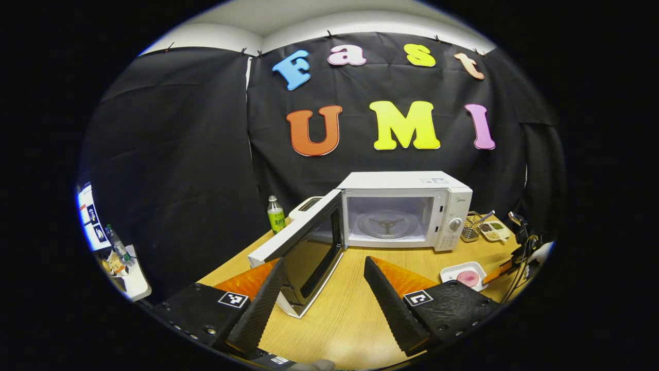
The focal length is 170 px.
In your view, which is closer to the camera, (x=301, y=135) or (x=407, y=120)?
(x=407, y=120)

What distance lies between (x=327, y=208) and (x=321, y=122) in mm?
589

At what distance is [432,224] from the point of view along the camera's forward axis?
41.9cm

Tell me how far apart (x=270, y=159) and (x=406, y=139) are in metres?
0.72

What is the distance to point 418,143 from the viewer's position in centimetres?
68.8

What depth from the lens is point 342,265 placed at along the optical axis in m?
0.44

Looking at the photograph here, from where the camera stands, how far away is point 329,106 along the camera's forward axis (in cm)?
74.7

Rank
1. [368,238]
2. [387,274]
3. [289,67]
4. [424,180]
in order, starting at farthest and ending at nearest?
[289,67] → [368,238] → [424,180] → [387,274]

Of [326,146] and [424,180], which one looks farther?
[326,146]

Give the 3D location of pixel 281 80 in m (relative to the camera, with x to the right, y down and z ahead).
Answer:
(-0.278, -0.725, 0.754)

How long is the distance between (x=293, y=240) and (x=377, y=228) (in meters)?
0.40

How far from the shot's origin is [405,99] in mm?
645

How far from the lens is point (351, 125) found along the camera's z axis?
753 mm

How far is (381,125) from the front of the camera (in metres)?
0.72

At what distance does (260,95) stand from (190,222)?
35.59 inches

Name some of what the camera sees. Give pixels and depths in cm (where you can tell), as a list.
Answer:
- microwave oven (406, 208): 60.0 cm
- glass turntable (386, 224)
- tray (457, 269)
- green-labelled bottle (276, 214): 57.0 cm

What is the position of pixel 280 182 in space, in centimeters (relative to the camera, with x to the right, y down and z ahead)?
(-27.1, -3.5, 90.4)

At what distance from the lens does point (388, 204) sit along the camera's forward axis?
0.62m
